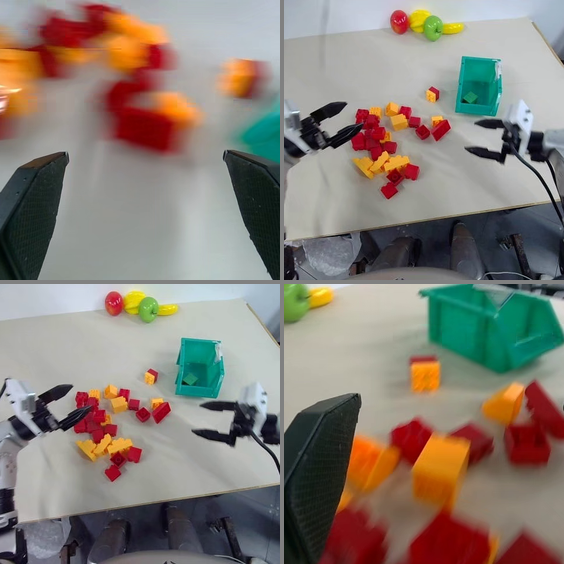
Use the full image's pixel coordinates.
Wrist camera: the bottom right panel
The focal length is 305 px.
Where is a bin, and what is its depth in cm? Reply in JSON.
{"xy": [491, 334], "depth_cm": 38.1}
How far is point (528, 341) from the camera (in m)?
0.41
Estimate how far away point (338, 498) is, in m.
0.08
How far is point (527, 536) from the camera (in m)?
0.17
